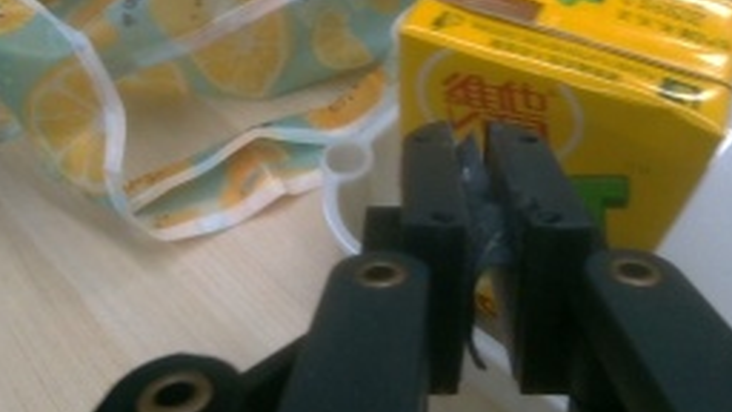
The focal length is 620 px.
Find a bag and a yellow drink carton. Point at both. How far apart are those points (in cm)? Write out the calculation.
Bag: pixel (115, 10), depth ≈ 21.6 cm
Yellow drink carton: pixel (573, 50), depth ≈ 12.5 cm
Offset across the image ≈ 13.8 cm
Depth offset = 21.6 - 12.5 = 9.1 cm
Total distance = √(offset across the image² + depth offset²) = √(13.8² + 9.1²) = 16.5 cm
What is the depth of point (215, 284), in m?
0.208
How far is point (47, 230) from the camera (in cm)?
22.1
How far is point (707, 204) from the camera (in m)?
0.232
